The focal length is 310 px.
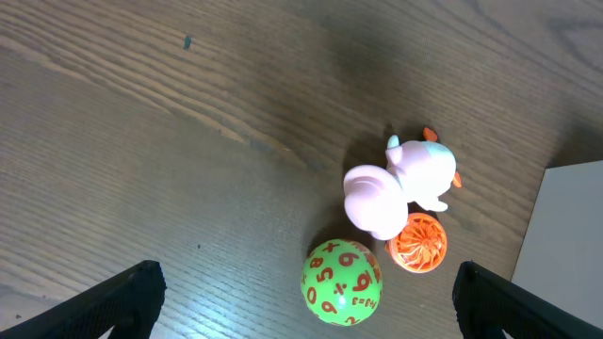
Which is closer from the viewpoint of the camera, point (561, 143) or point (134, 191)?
point (134, 191)

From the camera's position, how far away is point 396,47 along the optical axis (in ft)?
1.047

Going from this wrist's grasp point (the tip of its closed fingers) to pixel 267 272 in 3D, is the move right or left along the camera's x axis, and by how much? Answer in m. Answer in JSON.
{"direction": "left", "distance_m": 0.032}

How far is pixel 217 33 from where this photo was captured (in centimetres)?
30.5

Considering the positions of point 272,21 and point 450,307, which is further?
point 272,21

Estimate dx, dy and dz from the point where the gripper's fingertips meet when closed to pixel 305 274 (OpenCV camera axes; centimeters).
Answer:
(0.3, 4.8, 14.4)

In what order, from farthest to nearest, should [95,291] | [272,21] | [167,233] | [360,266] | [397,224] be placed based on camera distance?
[272,21] > [167,233] > [397,224] > [360,266] > [95,291]

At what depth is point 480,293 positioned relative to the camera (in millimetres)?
84

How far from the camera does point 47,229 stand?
10.61 inches

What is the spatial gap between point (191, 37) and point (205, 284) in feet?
0.783

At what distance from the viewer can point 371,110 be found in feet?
1.010

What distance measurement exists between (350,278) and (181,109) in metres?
0.215

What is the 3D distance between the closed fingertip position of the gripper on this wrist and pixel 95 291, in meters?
0.054

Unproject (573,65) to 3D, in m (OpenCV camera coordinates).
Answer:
(0.297, -0.115, 0.333)

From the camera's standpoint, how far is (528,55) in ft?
1.084

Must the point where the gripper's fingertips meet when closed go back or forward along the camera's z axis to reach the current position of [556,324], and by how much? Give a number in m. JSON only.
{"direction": "back", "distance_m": 0.035}

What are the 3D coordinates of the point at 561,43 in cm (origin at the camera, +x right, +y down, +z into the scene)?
(28.5, -14.0, 33.5)

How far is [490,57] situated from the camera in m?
0.326

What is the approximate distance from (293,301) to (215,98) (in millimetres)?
206

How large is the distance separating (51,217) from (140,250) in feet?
0.280

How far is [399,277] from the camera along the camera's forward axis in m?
0.289

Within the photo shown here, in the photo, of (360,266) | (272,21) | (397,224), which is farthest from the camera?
(272,21)

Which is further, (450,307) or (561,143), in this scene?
(561,143)

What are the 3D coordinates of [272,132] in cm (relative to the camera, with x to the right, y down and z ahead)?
(-2.9, -3.6, 29.7)

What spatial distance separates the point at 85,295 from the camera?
70 millimetres

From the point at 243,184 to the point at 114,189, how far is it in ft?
0.385

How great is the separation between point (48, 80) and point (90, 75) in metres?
0.038
